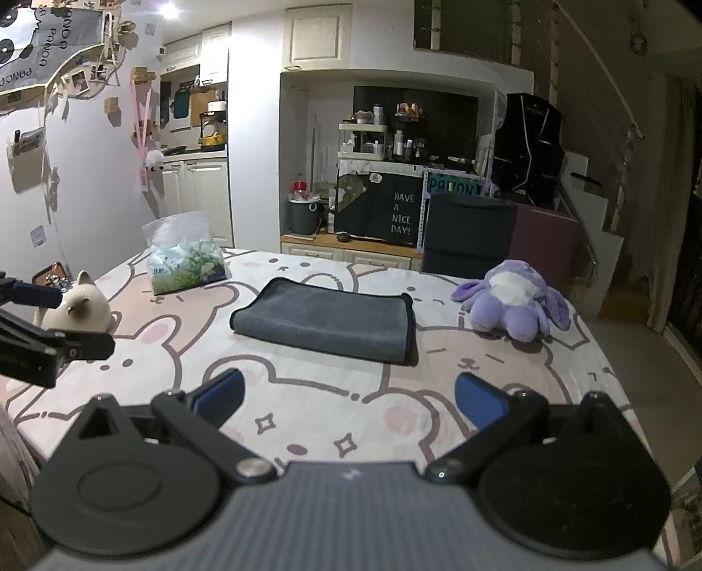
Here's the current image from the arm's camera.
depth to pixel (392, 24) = 1.51m
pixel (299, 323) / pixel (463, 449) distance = 0.49m
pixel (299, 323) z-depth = 0.54m
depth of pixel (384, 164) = 2.12m
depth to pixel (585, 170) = 1.65m
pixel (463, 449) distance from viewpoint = 0.06m
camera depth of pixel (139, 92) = 0.88m
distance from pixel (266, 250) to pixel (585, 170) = 2.47m
